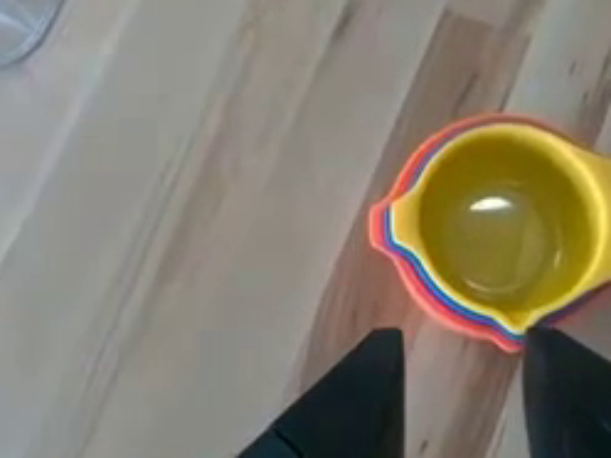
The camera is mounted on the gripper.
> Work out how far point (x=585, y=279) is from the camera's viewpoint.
Maybe 27.4 centimeters.
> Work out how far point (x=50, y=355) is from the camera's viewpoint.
Maybe 35.1 centimeters.
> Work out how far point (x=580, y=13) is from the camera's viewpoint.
Maybe 36.5 centimeters.
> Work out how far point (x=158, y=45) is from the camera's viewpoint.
Maybe 38.1 centimeters.
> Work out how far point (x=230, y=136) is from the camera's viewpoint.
Maybe 36.7 centimeters.
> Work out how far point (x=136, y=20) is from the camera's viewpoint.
Maybe 38.5 centimeters.
